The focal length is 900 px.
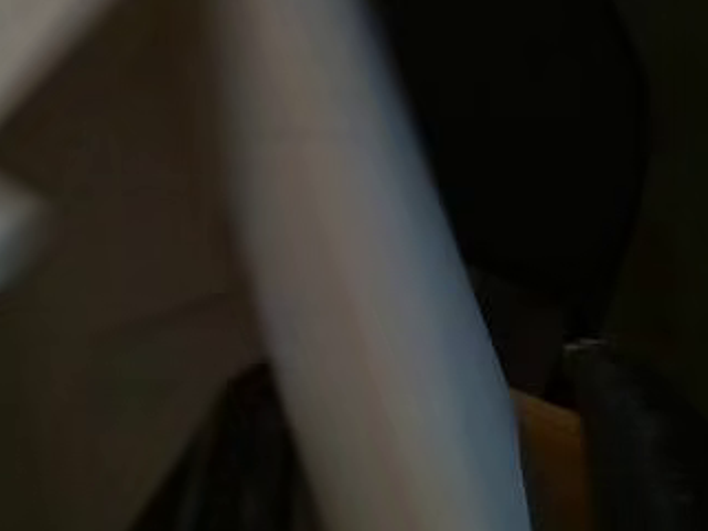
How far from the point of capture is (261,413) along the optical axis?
3.24 inches

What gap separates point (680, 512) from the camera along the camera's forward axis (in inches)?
2.93

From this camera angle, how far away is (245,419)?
81 millimetres

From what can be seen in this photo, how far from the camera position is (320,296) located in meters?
0.077

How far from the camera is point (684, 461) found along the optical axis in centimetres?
7.9

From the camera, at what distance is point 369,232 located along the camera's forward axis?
0.076 meters

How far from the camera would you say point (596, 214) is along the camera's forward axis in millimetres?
487

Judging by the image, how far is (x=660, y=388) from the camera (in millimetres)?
89

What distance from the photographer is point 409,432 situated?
0.076 meters
